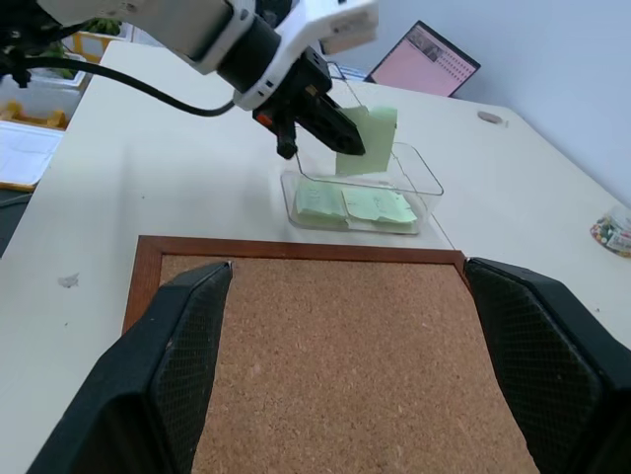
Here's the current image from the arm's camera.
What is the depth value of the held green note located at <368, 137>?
Somewhere near 34.9 centimetres.

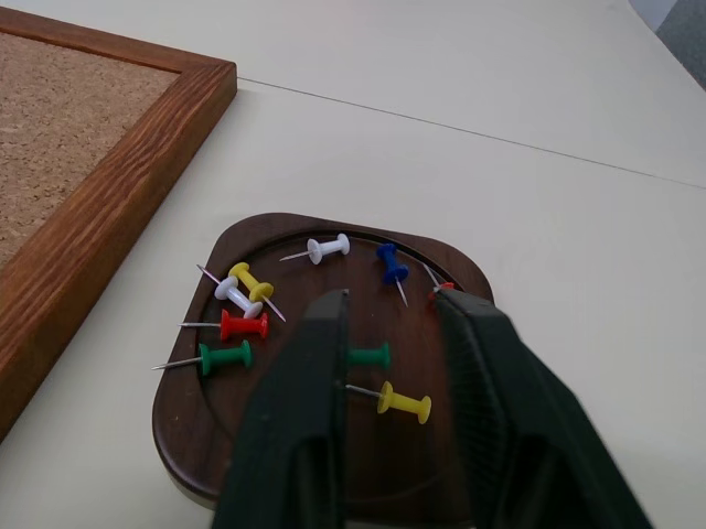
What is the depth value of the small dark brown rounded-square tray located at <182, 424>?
Somewhere near 10.6 centimetres.

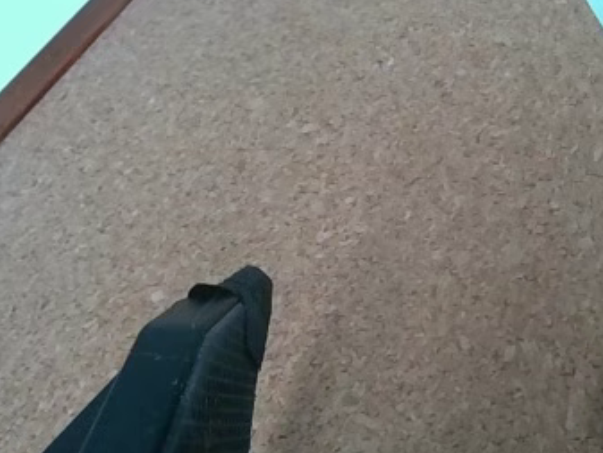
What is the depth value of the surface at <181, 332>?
Somewhere near 8.5 centimetres.

